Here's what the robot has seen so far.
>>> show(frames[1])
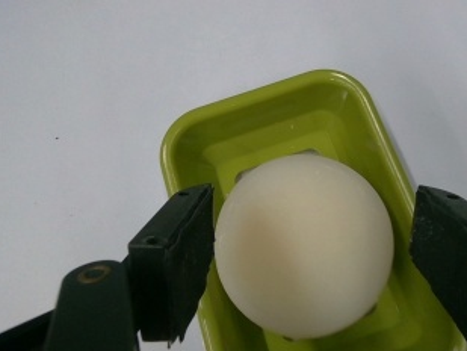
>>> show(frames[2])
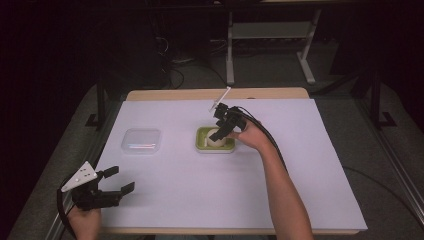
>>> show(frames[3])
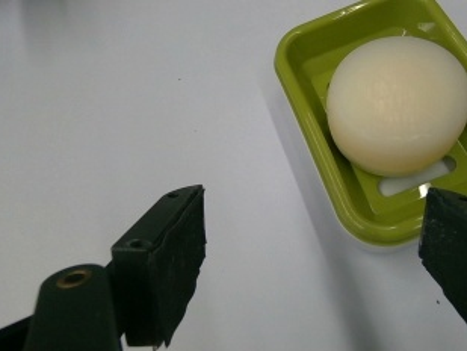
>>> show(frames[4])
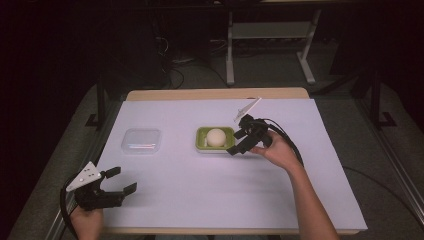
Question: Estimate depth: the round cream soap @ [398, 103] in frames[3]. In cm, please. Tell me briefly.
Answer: Around 14 cm.

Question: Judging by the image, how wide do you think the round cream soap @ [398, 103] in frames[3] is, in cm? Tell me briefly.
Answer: Just about 7 cm.

